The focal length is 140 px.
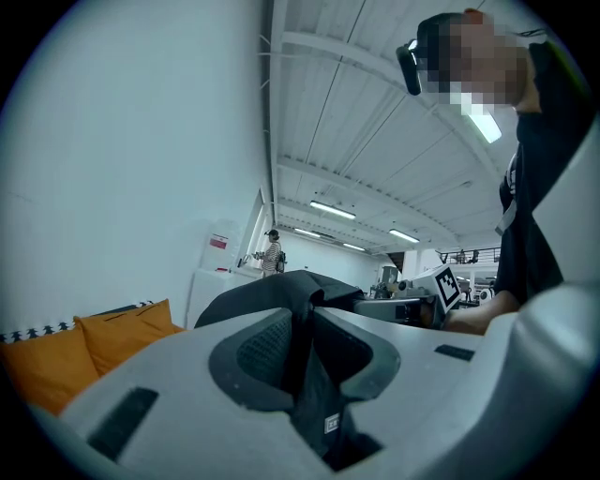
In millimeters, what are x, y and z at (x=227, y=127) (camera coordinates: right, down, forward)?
(-591, -911, 904)

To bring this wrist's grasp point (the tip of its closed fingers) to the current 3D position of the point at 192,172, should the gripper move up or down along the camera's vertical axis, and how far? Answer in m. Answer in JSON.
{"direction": "up", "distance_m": 0.492}

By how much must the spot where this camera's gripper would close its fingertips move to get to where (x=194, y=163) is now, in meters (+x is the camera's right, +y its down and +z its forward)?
(-0.691, -0.545, 0.618)

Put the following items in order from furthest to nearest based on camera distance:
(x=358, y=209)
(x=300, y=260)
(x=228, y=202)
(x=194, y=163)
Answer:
(x=300, y=260), (x=358, y=209), (x=228, y=202), (x=194, y=163)

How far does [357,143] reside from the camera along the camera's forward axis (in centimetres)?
170.2

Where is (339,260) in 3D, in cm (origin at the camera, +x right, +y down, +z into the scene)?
(159.5, 84.1, 544.4)

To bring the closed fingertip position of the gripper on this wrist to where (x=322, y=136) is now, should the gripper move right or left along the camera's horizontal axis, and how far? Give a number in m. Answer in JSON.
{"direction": "right", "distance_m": 0.314}

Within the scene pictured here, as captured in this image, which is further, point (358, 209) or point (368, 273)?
point (368, 273)

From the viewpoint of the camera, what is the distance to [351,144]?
1.761 meters

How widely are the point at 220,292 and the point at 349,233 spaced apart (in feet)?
15.906

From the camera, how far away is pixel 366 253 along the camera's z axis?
546.7 cm

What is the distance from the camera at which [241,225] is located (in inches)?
83.57

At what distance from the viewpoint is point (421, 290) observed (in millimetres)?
179

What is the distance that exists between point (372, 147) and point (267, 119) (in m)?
1.530

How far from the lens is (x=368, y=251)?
5.309m

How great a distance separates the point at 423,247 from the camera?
405.5 centimetres

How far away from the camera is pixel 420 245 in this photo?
161.34 inches

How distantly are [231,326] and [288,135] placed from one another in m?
2.425

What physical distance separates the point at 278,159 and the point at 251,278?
2.106 meters

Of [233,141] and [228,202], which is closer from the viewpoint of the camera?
[233,141]

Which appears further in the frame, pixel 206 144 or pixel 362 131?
pixel 362 131

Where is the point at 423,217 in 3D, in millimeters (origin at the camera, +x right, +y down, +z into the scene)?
(3010, -537, 2773)

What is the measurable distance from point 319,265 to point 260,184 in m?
3.832

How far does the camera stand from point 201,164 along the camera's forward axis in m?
0.798

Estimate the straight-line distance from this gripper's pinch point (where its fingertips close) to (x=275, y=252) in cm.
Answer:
269.3

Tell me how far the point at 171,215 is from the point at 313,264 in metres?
5.006

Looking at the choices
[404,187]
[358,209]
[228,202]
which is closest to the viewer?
[228,202]
